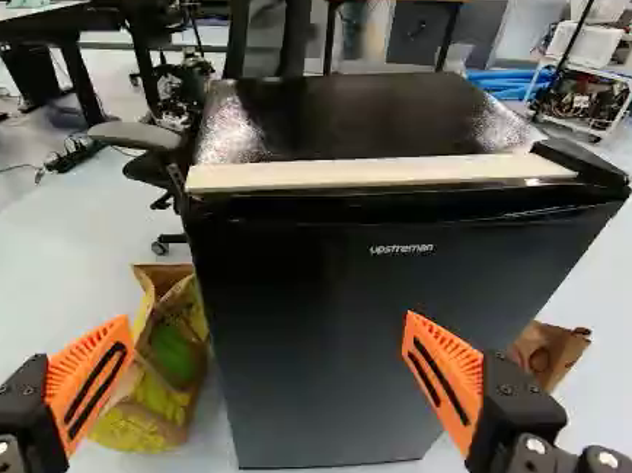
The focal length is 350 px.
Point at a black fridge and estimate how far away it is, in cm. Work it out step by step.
Location: (313, 272)
Edge pixels: (199, 277), (578, 258)
Size in pixels = sqrt((578 - 199)^2 + (277 - 258)^2) = 379 px
Physical size ≈ 44.7 cm
Depth = focal length * physical size / size in pixels = 350 * 44.7 / 379 = 41.3 cm
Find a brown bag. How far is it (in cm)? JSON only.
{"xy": [546, 350], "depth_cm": 80.8}
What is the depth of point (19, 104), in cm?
293.9
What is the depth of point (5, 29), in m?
1.256
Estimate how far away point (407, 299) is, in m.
0.441
